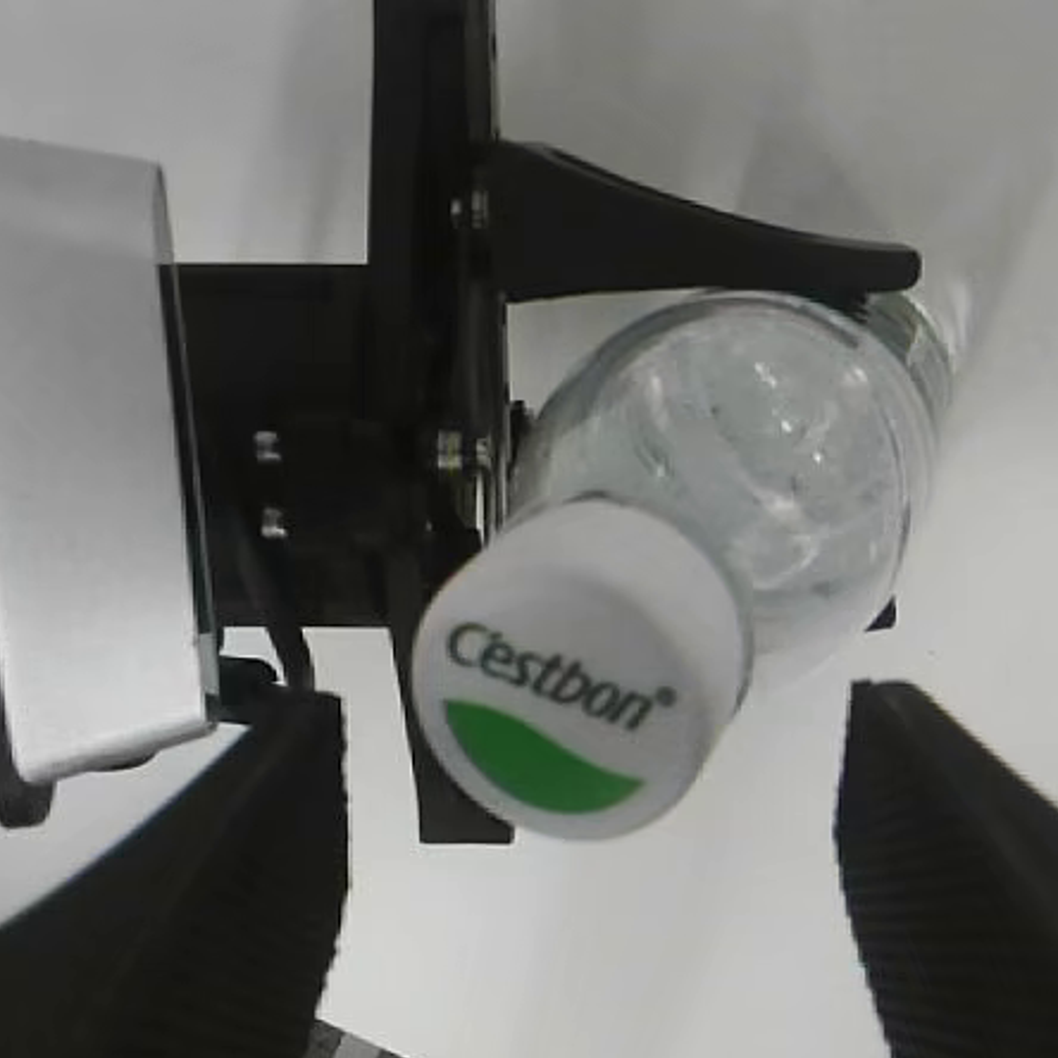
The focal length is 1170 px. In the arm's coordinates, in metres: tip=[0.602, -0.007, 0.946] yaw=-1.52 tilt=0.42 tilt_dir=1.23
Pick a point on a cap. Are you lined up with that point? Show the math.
Cap: pixel (580, 682)
Spot straight below the gripper: (595, 774)
Gap right in the image ≈ -0.001 m
Gap up in the image ≈ 0.010 m
Image right, in the arm's axes = (cos(yaw), sin(yaw)) = (cos(-1.52), sin(-1.52)) = (0.051, -0.999)
Image up, in the arm's axes = (-sin(yaw), cos(yaw)) = (0.999, 0.051)
Move = gap right × image right + gap up × image up = -0.001 × (0.051, -0.999) + 0.010 × (0.999, 0.051) = (0.010, 0.002) m
New position = tip + move = (0.602, -0.007) + (0.010, 0.002) = (0.612, -0.005) m
Distance to move = √(0.010² + 0.002²) = 0.010 m
Lined up (within 0.02 m)? 0.010 < 0.02, so yes
